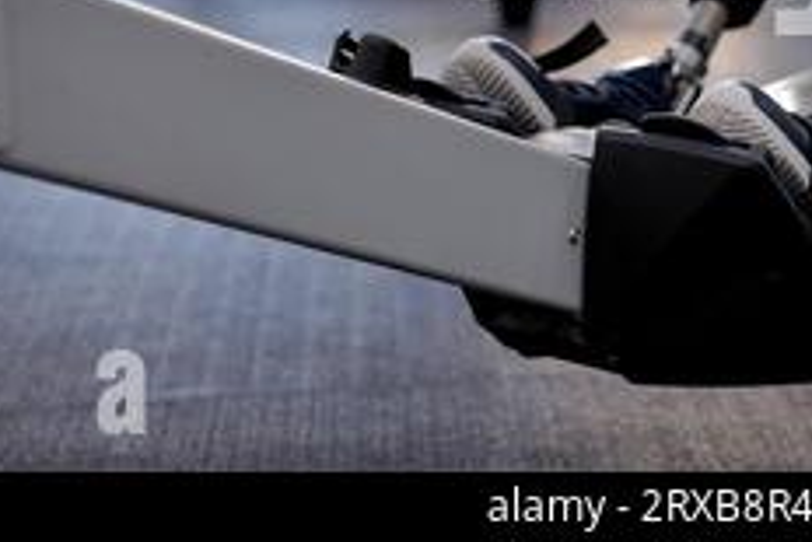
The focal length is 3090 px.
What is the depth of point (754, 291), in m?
2.65
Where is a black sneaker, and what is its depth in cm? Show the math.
Pixel: (554, 96)
Opposite edges: (442, 75), (670, 103)
Span in pixels = √((670 − 442)² + (103 − 75)²) = 230 px
Physical span ≈ 20.8 cm
Distance = focal length × physical span ÷ span in pixels = 3090 × 20.8 ÷ 230 = 279.4 cm
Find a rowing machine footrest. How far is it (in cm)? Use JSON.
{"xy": [701, 277], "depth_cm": 263.9}
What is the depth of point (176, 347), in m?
3.33
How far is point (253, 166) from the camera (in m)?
2.43
